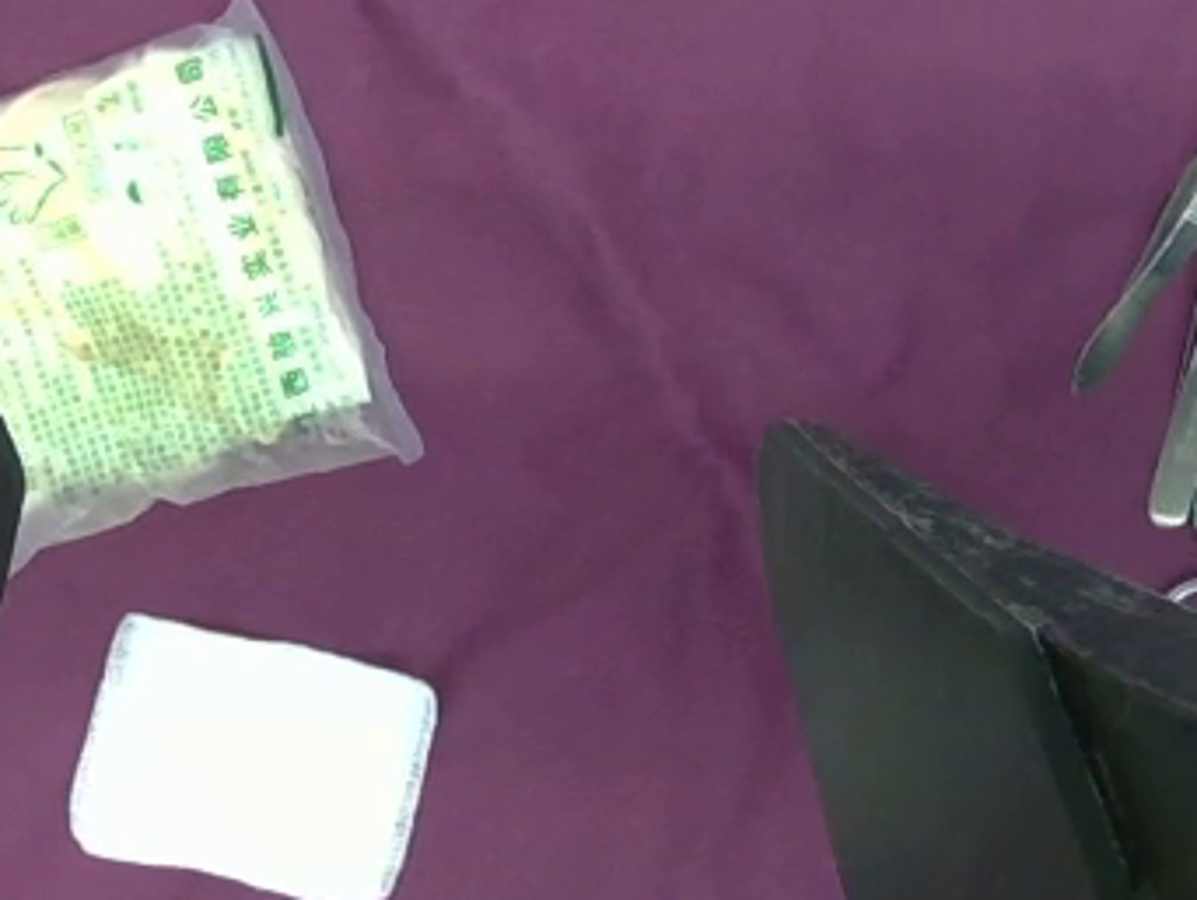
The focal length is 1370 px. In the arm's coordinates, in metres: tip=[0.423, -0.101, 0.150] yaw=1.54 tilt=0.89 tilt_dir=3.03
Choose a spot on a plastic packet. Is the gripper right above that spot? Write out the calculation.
Plastic packet: at (96, 257)
Spot straight below the gripper: (348, 378)
Gap right in the image: about -0.046 m
Gap up in the image: about 0.024 m
Image right, in the arm's axes = (cos(yaw), sin(yaw)) = (cos(1.54), sin(1.54)) = (0.031, 1.000)
Image up, in the arm's axes = (-sin(yaw), cos(yaw)) = (-1.000, 0.031)
Move = gap right * image right + gap up * image up = -0.046 * (0.031, 1.000) + 0.024 * (-1.000, 0.031) = (-0.025, -0.045) m
New position = tip + move = (0.423, -0.101) + (-0.025, -0.045) = (0.398, -0.146) m
Distance to move = sqrt((-0.025)^2 + (-0.045)^2) = 0.051 m
Lined up (within 0.02 m)? 0.051 >= 0.02, so no
